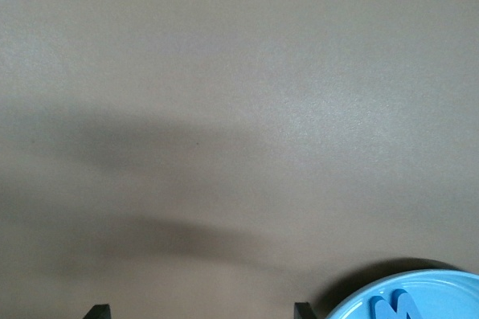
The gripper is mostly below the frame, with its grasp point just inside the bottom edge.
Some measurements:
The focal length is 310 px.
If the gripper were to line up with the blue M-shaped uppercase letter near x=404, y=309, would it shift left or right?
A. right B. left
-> A
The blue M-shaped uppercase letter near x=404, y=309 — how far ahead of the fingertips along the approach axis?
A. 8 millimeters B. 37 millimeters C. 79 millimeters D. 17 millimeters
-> C
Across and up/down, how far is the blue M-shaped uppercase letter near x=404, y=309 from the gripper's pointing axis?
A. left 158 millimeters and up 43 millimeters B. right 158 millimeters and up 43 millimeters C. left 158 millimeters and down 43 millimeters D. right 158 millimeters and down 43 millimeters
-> D
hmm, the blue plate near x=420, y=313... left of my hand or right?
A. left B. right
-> B
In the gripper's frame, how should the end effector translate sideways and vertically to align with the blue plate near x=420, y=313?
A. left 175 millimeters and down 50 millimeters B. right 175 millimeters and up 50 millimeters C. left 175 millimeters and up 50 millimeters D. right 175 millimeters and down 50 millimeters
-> D
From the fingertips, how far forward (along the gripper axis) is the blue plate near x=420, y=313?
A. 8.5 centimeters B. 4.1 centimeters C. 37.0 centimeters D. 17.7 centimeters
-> A
